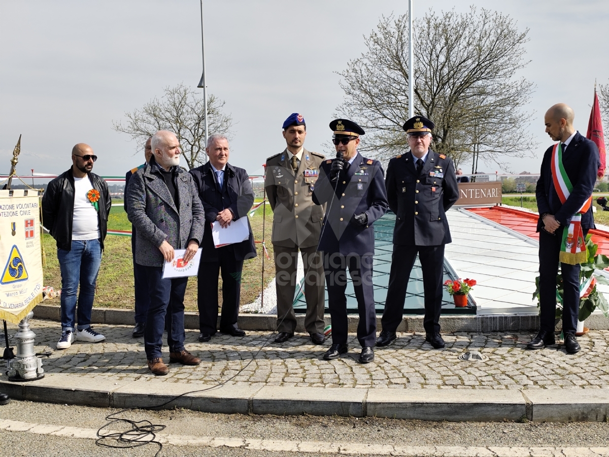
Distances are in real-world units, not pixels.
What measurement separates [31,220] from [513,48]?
2787cm

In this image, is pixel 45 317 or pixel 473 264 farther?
pixel 473 264

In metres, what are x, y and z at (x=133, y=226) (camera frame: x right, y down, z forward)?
(-1.73, -0.02, 5.50)

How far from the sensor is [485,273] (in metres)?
7.73

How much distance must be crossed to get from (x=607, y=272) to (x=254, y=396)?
5668 millimetres

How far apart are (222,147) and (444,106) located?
81.8 feet

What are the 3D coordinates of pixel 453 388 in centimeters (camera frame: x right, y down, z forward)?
(116, 124, 423)

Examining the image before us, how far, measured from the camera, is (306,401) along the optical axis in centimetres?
405

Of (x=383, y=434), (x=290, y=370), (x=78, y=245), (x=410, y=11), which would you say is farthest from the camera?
(x=410, y=11)

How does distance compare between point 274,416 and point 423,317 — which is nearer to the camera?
point 274,416

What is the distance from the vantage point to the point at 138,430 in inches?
151

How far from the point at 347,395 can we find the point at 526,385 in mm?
1442

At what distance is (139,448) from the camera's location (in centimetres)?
356

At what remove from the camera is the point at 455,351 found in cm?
523

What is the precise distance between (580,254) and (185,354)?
12.4 feet

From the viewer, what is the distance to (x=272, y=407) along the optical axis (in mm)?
4094

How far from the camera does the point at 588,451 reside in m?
3.41

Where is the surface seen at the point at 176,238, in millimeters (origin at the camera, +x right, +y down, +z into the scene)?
(-1159, 94, 4945)

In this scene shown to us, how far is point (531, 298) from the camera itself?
6.39 metres

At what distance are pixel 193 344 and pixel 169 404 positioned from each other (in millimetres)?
1543

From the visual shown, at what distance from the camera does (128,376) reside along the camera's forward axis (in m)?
4.75

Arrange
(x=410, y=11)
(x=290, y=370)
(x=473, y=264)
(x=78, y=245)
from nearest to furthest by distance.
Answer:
1. (x=290, y=370)
2. (x=78, y=245)
3. (x=473, y=264)
4. (x=410, y=11)
